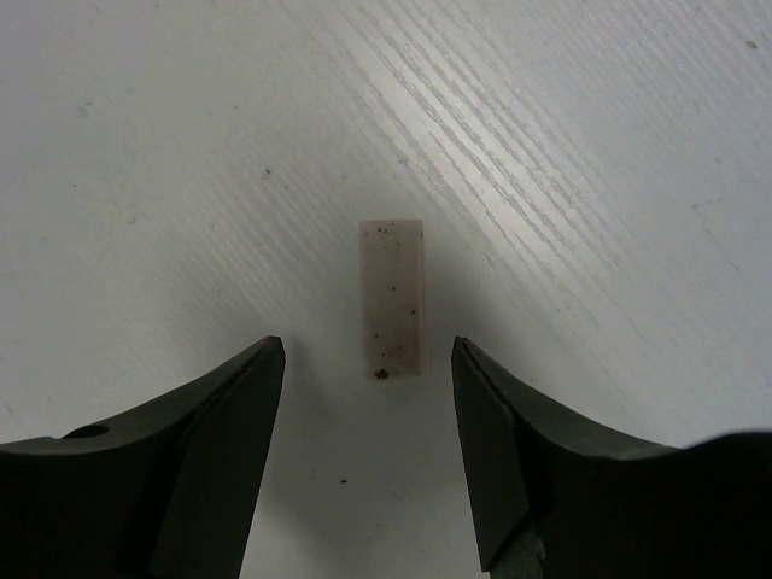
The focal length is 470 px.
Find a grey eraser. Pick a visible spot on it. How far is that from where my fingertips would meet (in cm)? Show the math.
Where the fingertips would meet: at (366, 349), depth ≈ 14.9 cm
Grey eraser: at (395, 298), depth ≈ 15.9 cm
Ahead = object depth - fingertip depth = 15.9 - 14.9 = 1.0 cm
Right of the fingertips ≈ 0.9 cm
Down from the fingertips ≈ -1.6 cm
Distance = √(ahead² + right² + down²) = √(1.0² + 0.9² + (-1.6)²) = 2.1 cm
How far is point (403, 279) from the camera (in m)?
0.157
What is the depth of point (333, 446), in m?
0.179
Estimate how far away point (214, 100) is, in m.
0.162
